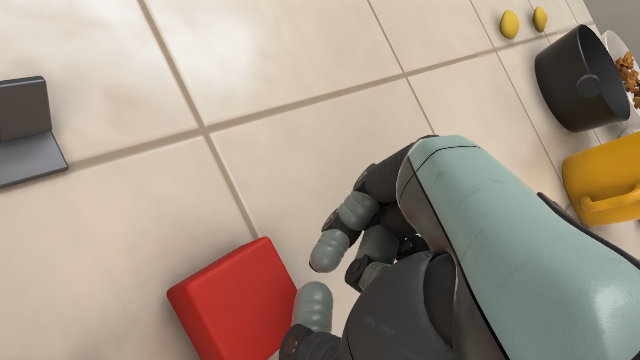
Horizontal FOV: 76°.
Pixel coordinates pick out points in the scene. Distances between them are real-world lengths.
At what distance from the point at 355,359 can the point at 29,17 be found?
0.713 ft

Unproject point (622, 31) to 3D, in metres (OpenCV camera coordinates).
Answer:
(0.971, -0.477, 1.314)

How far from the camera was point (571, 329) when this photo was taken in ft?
0.219

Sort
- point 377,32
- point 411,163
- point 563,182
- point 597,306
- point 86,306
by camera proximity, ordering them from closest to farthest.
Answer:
point 597,306, point 411,163, point 86,306, point 377,32, point 563,182

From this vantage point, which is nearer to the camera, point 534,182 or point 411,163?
point 411,163

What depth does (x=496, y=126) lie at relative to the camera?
0.467 m

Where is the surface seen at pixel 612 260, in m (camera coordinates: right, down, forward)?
(0.054, 0.015, 0.076)

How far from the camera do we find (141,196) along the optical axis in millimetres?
206

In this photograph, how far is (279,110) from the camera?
27.8cm

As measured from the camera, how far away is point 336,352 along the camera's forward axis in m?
0.129

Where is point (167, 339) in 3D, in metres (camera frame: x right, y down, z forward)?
(-0.072, 0.075, 0.193)

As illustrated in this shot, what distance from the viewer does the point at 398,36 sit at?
0.399 m

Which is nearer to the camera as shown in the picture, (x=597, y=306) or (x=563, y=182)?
(x=597, y=306)

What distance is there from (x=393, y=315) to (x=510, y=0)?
0.671 m

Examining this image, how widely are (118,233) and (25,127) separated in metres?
0.060

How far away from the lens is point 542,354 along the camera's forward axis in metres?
0.068

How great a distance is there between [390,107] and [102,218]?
0.245 m

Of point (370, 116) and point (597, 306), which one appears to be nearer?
point (597, 306)

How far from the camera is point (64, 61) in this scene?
20.3 centimetres

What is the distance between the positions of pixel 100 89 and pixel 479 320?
0.207 meters

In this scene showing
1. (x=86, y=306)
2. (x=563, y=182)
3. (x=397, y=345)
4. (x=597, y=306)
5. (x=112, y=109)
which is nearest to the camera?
(x=597, y=306)

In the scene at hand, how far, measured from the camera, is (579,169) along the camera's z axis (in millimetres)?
515

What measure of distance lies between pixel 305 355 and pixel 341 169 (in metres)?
0.171
